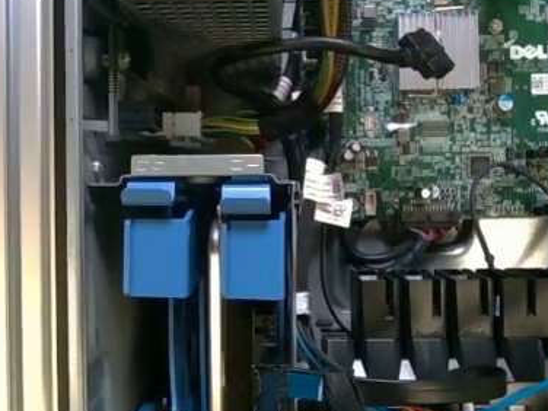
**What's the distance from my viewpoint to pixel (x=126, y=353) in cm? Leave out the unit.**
23.8

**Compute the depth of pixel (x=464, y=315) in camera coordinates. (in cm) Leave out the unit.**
25.4

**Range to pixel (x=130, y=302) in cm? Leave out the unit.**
23.7

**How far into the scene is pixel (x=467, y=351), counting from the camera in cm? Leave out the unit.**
25.3

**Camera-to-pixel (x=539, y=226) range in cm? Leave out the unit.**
34.1

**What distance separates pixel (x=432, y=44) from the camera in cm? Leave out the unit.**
26.1

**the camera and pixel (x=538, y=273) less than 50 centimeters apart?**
Yes.

